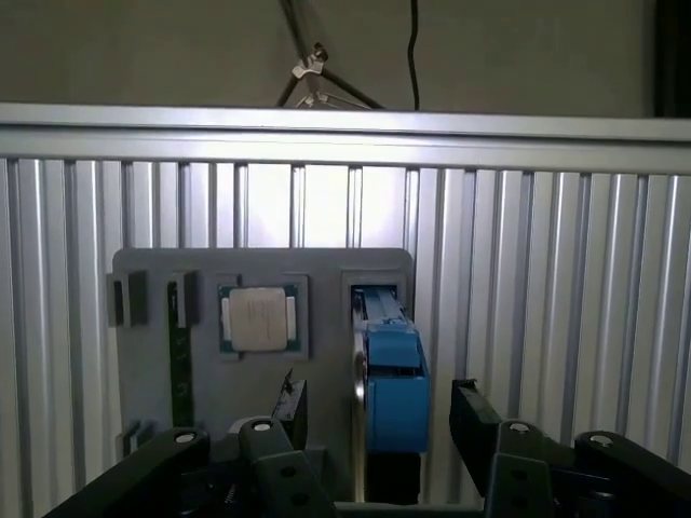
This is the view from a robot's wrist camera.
Taking the disk located at x=393, y=394 as the reference, the gray tray located at x=324, y=269 is farther away by one hundred forty-three millimetres.
The thin green strip located at x=178, y=366 sits two hundred seventy-six millimetres from the camera.
The z-distance from the camera to point x=220, y=412 is two hundred ninety-six millimetres.
